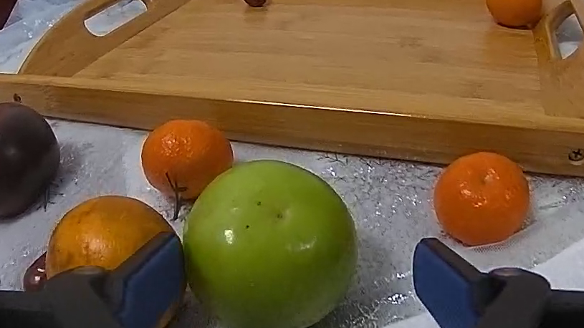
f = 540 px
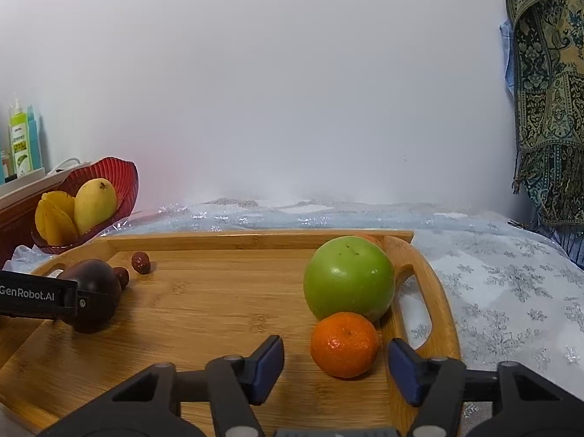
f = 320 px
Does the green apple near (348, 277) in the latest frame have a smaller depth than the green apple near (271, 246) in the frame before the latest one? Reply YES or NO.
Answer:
NO.
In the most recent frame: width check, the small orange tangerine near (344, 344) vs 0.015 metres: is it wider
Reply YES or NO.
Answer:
YES.
